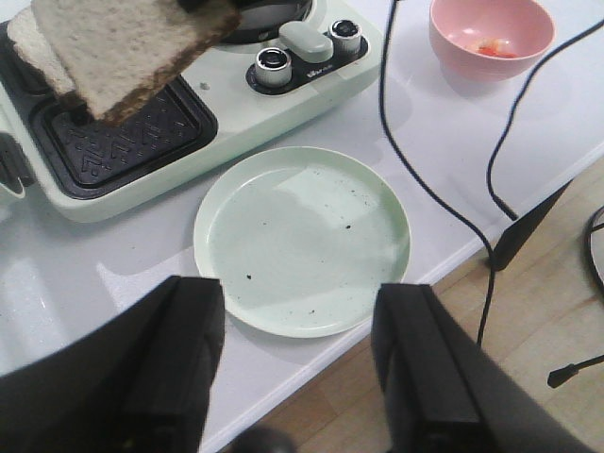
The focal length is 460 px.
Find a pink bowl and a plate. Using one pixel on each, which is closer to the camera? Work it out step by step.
Pink bowl: pixel (511, 30), depth ≈ 54.3 cm
Plate: pixel (300, 233), depth ≈ 41.1 cm
Depths: 41.1 < 54.3
Closer to the camera: plate
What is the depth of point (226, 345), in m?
0.362
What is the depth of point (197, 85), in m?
0.431
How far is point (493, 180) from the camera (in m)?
0.458
